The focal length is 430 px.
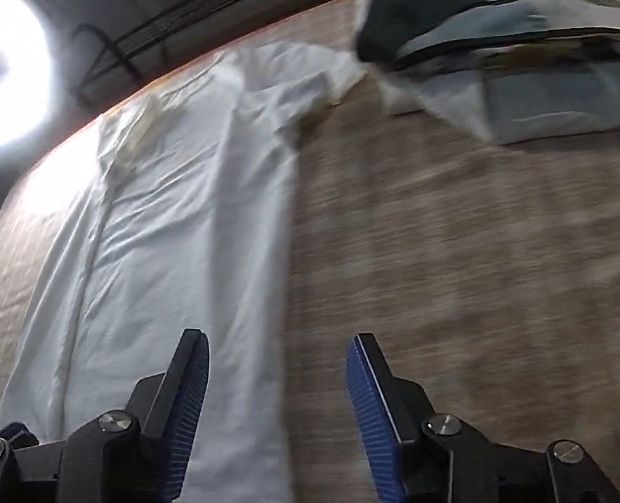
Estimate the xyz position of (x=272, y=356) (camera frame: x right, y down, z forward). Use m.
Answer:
(-0.022, 0.064, 0.258)

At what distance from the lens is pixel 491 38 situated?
261 millimetres

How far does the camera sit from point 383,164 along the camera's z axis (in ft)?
1.002

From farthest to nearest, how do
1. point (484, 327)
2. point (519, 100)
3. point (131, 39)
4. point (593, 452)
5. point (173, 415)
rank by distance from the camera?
point (131, 39)
point (519, 100)
point (484, 327)
point (593, 452)
point (173, 415)

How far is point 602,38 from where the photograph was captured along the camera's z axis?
22.6cm

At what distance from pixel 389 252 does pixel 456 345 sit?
0.247 feet

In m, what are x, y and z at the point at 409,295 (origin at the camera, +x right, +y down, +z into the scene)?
(0.057, 0.026, 0.243)

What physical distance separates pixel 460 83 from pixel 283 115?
6.40 inches

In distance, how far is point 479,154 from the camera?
273 millimetres

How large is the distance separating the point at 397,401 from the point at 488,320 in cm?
15.0

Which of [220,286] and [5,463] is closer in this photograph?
[5,463]

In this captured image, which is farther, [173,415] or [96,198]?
[96,198]

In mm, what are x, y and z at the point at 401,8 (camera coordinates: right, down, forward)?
(81, -202, 318)

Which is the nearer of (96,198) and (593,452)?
(593,452)

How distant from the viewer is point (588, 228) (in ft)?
0.694

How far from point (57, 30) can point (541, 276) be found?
143.9 cm

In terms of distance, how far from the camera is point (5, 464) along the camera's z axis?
0.194 feet

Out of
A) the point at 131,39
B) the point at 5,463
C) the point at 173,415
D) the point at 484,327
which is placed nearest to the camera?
the point at 5,463

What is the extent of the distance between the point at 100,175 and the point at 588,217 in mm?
516

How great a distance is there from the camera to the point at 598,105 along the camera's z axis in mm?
237

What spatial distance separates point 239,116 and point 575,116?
30.9 centimetres

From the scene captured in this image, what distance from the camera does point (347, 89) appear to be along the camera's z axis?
14.68 inches

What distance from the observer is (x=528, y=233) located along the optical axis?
9.00 inches
